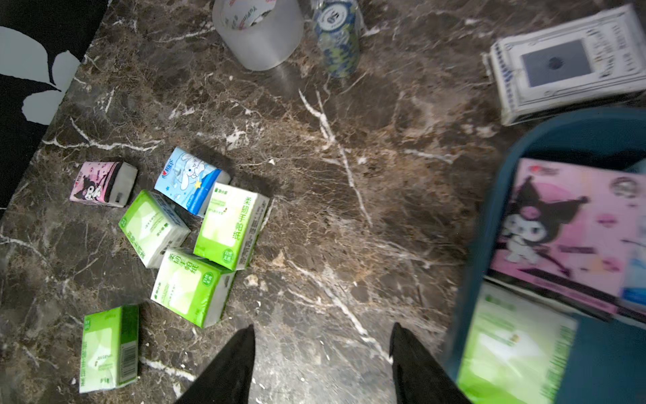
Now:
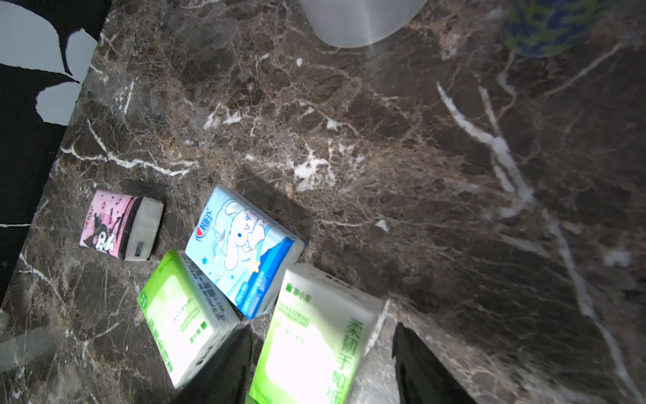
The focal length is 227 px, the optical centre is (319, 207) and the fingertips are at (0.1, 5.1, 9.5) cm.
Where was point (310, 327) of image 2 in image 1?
[226, 206]
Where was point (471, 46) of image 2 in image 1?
[313, 71]
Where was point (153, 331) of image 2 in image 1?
[131, 238]
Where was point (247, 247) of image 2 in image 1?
[194, 175]
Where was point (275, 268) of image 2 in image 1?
[210, 184]
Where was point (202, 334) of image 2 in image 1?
[164, 230]
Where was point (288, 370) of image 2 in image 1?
[214, 229]
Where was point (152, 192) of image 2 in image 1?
[129, 162]
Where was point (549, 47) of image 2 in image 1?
[340, 72]
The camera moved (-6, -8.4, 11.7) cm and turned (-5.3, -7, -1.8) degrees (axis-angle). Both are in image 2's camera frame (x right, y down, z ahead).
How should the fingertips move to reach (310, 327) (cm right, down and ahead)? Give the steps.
Same point in image 1: (226, 206)
Lens distortion: small
With the camera's turn undone = (226, 206) rotated by (5.3, 7, 1.8) degrees = (257, 183)
Disparity in y = 183 - 327 = -144 px
Pixels from centre = 183 - 207 = -24 px
Depth = (focal length * move down - pixels from centre * move ahead) / disparity = (227 * (-8.4) - (-24) * 11.7) / (-144) = (-1906.8 - (-280.8)) / (-144) = -1626 / (-144) = 11.3 cm
Right of the camera ≈ -0.5 cm
Down from the camera ≈ 5.6 cm
Offset = (right, down, depth) - fingertips = (-0.5, 5.6, 11.3) - (0.1, 5.1, 9.5) = (-0.6, 0.5, 1.8) cm
Between the fingers? maybe
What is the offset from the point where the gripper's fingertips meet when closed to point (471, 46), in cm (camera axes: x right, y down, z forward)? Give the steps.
Same point in image 1: (313, 71)
Lens distortion: small
With the camera's turn undone = (313, 71) rotated by (5.3, 7, 1.8) degrees = (346, 40)
Disparity in x = 346 - 471 = -125 px
Pixels from centre = 346 - 319 = 27 px
Depth = (focal length * move right - pixels from centre * move ahead) / disparity = (227 * (-6) - 27 * 11.7) / (-125) = (-1362 - 315.9) / (-125) = -1677.9 / (-125) = 13.4 cm
Right of the camera ≈ 9.0 cm
Down from the camera ≈ -8.9 cm
Offset = (right, down, depth) - fingertips = (9.0, -8.9, 13.4) - (0.1, 5.1, 9.5) = (8.9, -14.0, 3.9) cm
Between the fingers? no
